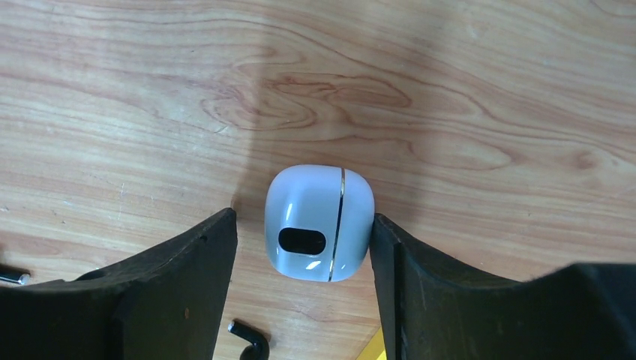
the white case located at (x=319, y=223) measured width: 4cm
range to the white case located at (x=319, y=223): 13cm
